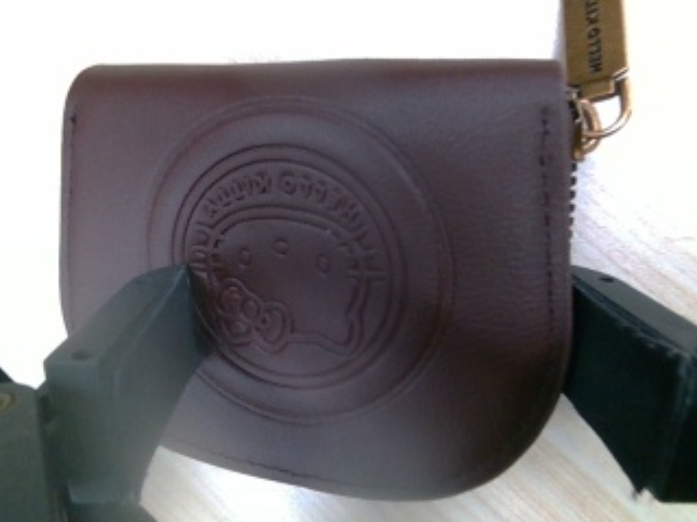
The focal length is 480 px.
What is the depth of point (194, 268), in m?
0.096
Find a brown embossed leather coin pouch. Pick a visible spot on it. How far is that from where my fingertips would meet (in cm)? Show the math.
Where the fingertips would meet: pixel (361, 288), depth: about 11.2 cm
Brown embossed leather coin pouch: pixel (349, 185), depth: about 8.4 cm
Forward = object depth - fingertip depth = 8.4 - 11.2 = -2.8 cm
Right of the fingertips: about -0.4 cm
Down from the fingertips: about -2.0 cm
Distance = sqrt(forward^2 + right^2 + down^2) = sqrt((-2.8)^2 + (-0.4)^2 + (-2.0)^2) = 3.5 cm
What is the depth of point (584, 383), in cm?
7.8
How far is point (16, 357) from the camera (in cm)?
15.5
